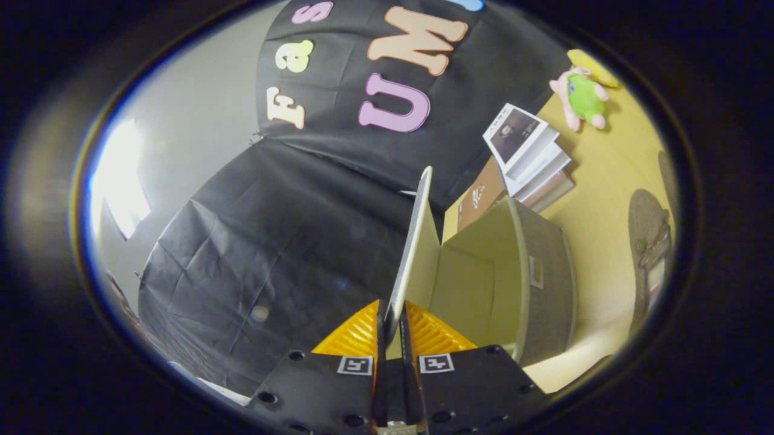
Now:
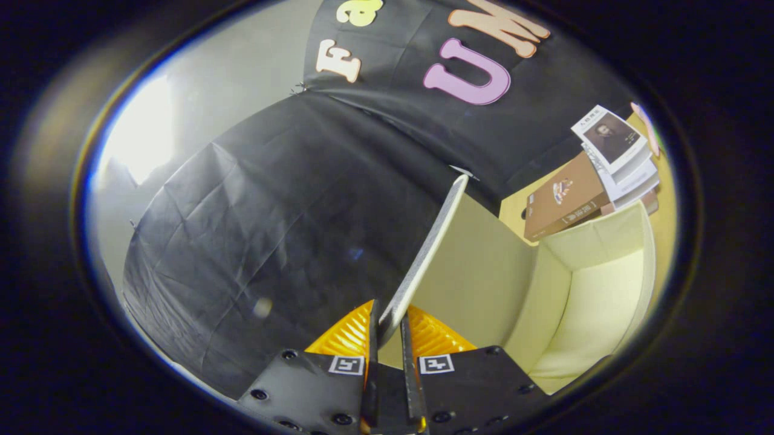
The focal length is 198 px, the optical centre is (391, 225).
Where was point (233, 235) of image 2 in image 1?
[228, 278]
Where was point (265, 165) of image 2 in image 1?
[241, 218]
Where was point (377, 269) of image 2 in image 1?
[348, 289]
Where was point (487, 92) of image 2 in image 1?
[412, 119]
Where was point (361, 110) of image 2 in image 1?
[313, 154]
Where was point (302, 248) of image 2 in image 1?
[285, 280]
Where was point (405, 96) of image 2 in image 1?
[347, 136]
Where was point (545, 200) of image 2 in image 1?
[468, 207]
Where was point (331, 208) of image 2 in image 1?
[301, 245]
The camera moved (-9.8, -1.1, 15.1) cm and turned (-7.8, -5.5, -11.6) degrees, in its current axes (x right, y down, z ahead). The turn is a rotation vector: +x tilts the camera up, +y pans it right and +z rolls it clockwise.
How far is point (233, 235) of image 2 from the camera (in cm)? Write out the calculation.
In image 1: (228, 278)
Lens distortion: too large to triangulate
Estimated depth ≈ 53.2 cm
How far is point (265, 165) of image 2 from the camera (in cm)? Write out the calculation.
In image 1: (241, 218)
Lens distortion: too large to triangulate
Estimated depth ≈ 67.2 cm
